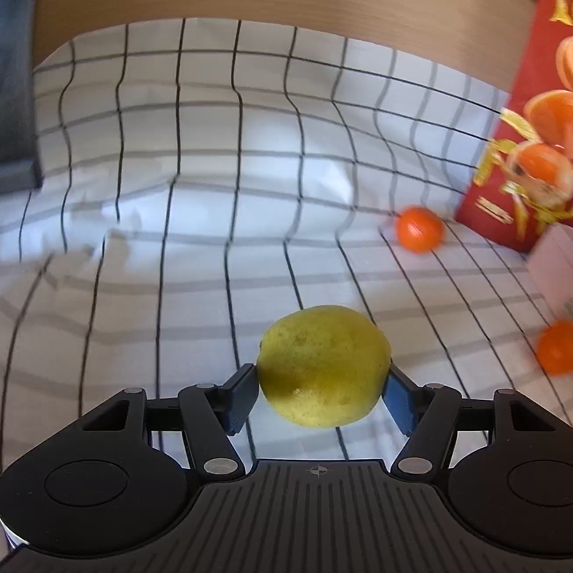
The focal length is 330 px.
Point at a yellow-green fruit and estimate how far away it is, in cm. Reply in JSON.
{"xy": [325, 359], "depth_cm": 12.2}
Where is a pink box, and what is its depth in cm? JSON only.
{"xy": [562, 243], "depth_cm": 26.6}
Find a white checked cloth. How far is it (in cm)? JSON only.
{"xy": [229, 169], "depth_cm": 22.9}
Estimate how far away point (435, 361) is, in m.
0.21
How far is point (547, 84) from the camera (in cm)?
20.7
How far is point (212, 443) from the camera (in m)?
0.07
